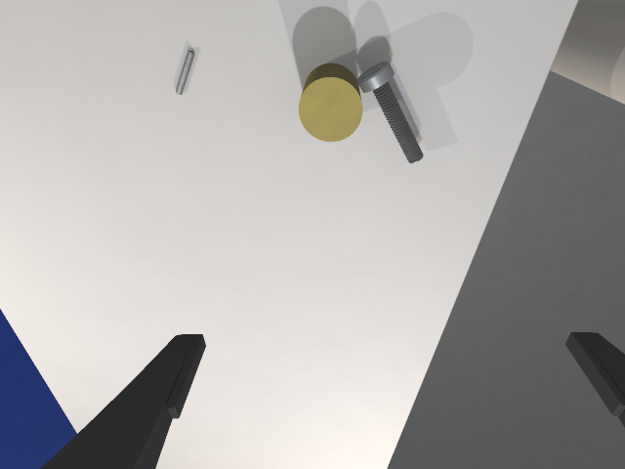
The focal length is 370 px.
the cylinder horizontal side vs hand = left
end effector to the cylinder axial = 22.0 centimeters
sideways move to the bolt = right: 3.3 centimeters
